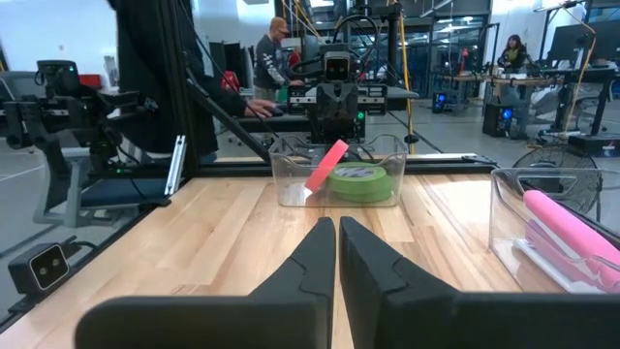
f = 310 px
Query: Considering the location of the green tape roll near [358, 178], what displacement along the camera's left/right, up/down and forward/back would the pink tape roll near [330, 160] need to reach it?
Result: 5.2cm right, 3.3cm down, 1.0cm forward.
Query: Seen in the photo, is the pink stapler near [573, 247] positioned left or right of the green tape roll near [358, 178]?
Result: Right.
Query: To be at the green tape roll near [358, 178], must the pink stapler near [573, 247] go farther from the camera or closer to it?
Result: Farther.
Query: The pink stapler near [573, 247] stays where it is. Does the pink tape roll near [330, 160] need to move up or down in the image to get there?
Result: Down.
